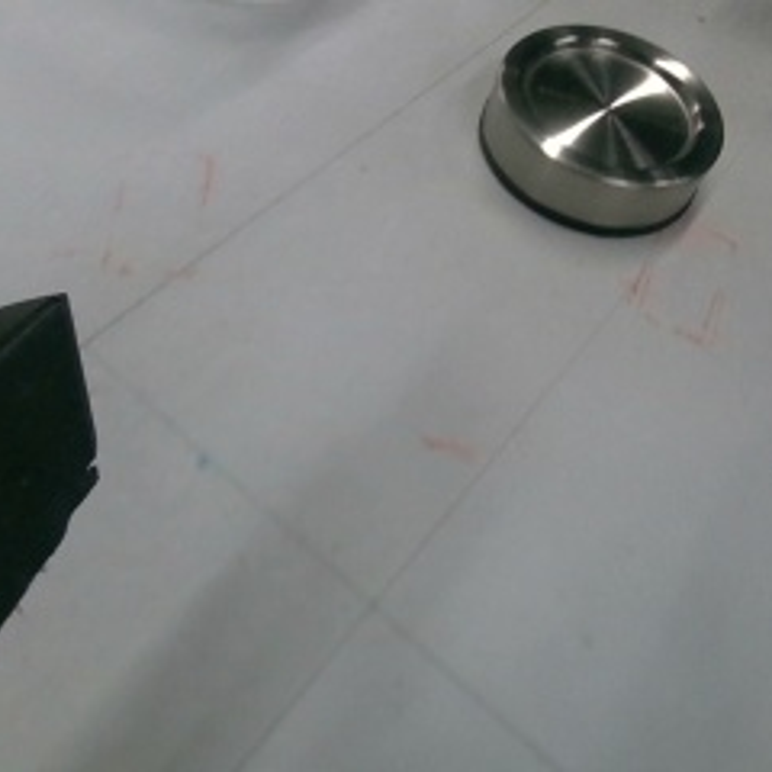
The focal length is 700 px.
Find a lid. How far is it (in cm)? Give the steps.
Position in the image: (599, 127)
Edges: (492, 86), (707, 172)
Apparent span = sqrt((707 - 492)**2 + (172 - 86)**2) = 232 px
Actual span ~ 6.8 cm
Distance from the camera = focal length * actual span / apparent span = 700 * 6.8 / 232 = 20.5 cm
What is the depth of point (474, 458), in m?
0.17
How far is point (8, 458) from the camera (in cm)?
7.1
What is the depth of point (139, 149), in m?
0.20
